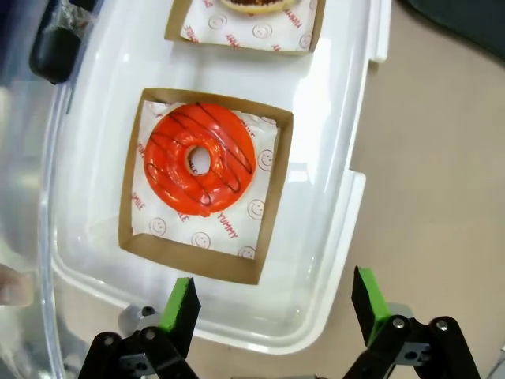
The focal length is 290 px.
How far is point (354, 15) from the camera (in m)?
0.225
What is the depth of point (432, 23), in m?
0.221
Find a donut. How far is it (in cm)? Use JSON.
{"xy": [209, 126], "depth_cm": 21.1}
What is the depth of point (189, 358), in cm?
28.3
